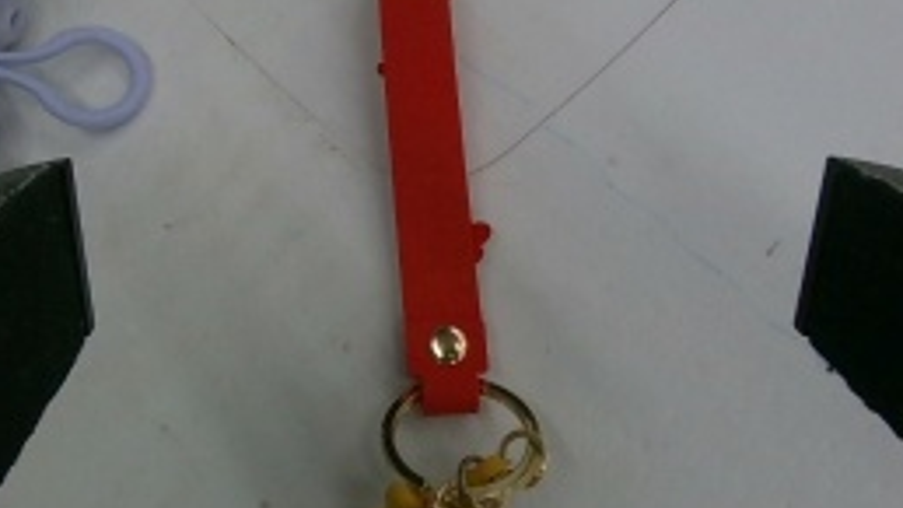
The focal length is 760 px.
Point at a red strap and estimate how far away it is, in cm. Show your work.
Position in the image: (439, 236)
Edges: (392, 186), (462, 180)
Size in pixels = sqrt((462 - 392)^2 + (186 - 180)^2) = 70 px
Real size: about 1.5 cm
Depth = focal length * real size / size in pixels = 760 * 1.5 / 70 = 16.3 cm
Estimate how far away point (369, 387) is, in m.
0.157
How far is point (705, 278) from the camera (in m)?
0.160
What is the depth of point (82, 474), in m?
0.155
